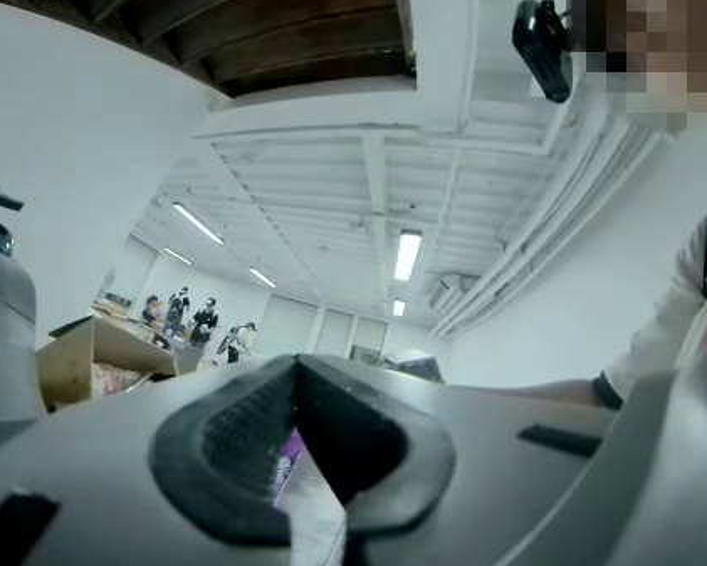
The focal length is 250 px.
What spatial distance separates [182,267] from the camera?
441.5cm

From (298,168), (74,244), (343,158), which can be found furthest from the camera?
(298,168)

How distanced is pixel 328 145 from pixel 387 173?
544mm

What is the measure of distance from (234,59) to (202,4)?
532 millimetres

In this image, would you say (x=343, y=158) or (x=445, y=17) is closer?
(x=445, y=17)

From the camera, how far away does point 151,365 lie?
92.5 centimetres

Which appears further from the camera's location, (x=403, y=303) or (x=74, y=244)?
(x=403, y=303)

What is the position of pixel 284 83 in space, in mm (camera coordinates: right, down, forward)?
(-379, -1243, 1235)

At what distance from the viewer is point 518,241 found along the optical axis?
73.19 inches

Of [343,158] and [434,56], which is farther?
[343,158]

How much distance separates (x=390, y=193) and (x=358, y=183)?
308mm

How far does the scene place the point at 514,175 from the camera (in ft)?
5.560

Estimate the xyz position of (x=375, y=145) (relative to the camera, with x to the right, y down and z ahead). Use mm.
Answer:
(174, -886, 1523)

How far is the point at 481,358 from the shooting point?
3569mm

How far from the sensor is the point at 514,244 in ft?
6.296

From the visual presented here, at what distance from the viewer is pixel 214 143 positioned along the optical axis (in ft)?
6.283

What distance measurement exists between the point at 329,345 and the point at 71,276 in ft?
14.221

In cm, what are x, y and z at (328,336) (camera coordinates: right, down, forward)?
(-45.8, 103.1, 488.3)

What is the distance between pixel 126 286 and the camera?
3673 millimetres

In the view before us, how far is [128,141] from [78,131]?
0.276 m

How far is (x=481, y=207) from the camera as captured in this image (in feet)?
6.997

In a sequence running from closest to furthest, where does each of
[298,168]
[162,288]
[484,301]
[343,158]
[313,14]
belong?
1. [313,14]
2. [343,158]
3. [298,168]
4. [484,301]
5. [162,288]

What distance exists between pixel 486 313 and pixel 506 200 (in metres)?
2.014
